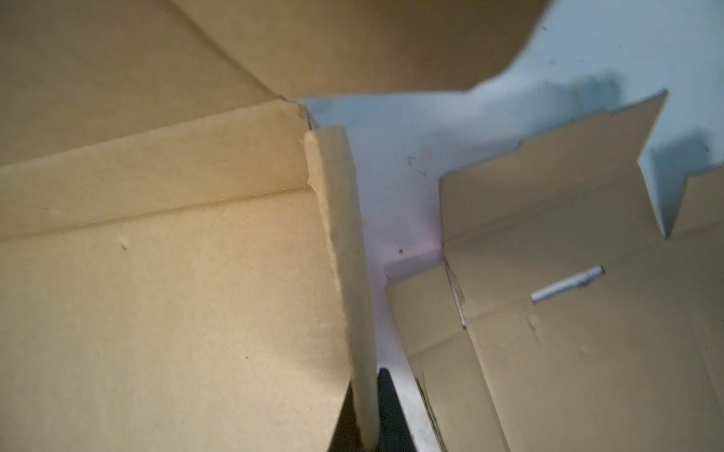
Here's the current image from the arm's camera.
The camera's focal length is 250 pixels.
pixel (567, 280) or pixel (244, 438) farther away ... pixel (567, 280)
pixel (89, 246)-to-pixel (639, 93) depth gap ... 2.7 centimetres
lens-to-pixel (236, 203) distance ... 15.1 centimetres
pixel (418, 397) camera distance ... 18.1 centimetres
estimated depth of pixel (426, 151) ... 18.8 centimetres
